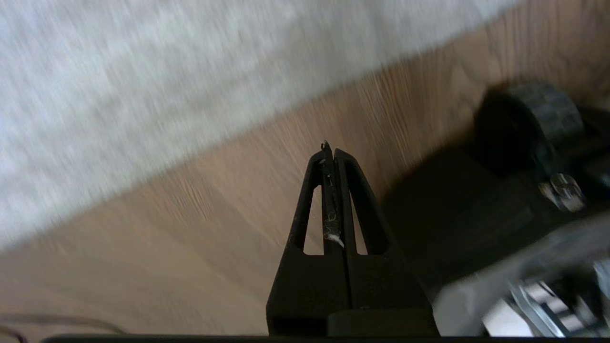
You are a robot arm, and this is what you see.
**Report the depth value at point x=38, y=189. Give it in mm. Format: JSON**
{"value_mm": 411}

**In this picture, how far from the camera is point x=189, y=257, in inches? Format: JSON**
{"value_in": 23.6}

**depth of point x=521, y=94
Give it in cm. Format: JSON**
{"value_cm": 41.1}

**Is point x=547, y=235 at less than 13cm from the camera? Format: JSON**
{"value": false}

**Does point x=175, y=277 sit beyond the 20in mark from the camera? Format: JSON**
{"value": true}

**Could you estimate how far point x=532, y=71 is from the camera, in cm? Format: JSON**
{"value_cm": 47.5}

